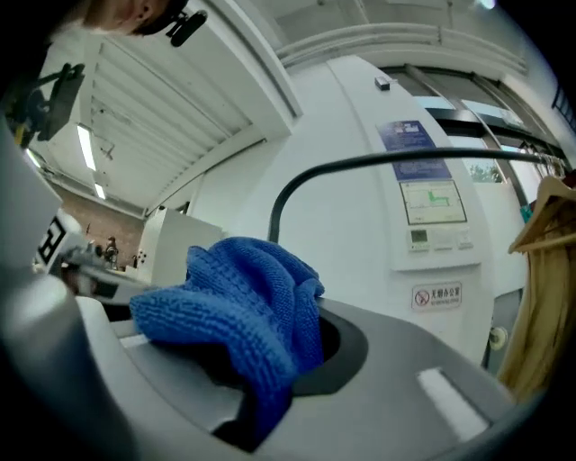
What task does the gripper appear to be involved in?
It seems to be handling a blue cloth, perhaps picking it up or moving it.
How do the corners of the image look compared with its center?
The corners are dark, while the center is brightly lit.
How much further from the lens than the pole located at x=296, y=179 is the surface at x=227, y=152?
Close to 39.1 in.
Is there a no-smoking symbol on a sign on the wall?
Yes, there is.
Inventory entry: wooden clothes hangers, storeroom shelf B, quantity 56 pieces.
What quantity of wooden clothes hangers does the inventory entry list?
The entry lists 56 pieces.
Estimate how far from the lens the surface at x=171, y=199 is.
The surface at x=171, y=199 sits about 87.4 in away.
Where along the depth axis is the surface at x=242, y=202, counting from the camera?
Close to 38.9 in.
